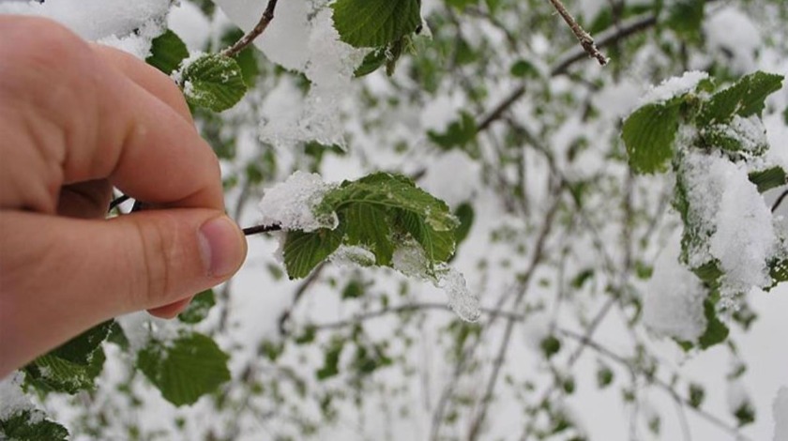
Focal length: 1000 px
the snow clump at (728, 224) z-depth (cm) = 31
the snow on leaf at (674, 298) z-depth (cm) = 39
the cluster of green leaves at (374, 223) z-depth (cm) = 29
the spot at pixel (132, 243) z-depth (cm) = 24
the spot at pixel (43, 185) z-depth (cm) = 22
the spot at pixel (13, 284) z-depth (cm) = 22
